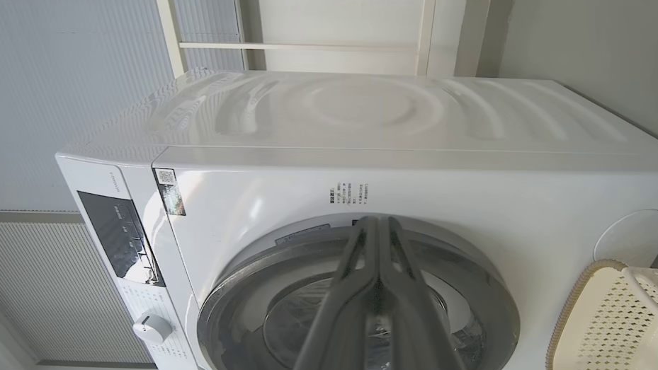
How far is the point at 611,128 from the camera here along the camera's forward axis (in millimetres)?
455

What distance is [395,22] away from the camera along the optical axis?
3.370ft

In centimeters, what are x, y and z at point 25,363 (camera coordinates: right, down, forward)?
(-156.9, 92.7, 192.1)

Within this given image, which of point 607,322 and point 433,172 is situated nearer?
point 433,172

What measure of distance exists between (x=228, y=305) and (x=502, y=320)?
0.352 meters

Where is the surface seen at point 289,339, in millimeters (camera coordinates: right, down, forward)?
(-59, 236, 548)

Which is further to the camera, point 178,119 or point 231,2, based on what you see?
point 231,2

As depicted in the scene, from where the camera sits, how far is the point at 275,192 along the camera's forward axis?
0.413 m

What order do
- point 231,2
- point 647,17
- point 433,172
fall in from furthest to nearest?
point 231,2 > point 647,17 > point 433,172

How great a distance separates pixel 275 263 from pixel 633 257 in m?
0.470

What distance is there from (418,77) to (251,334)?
21.61 inches

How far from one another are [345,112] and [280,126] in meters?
0.107

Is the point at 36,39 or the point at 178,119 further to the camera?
the point at 36,39

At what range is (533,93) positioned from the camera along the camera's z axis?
597mm

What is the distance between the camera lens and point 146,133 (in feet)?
1.543

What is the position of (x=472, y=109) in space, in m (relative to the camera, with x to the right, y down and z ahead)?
(0.232, -0.123, 0.532)

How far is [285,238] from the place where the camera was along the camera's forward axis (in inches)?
16.71

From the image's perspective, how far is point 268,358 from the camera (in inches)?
21.95

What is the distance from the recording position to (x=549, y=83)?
65.2 cm

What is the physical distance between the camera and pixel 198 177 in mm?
410

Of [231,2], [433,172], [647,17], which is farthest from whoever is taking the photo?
[231,2]

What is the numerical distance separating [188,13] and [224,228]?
0.881 metres

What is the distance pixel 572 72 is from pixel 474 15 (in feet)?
1.381
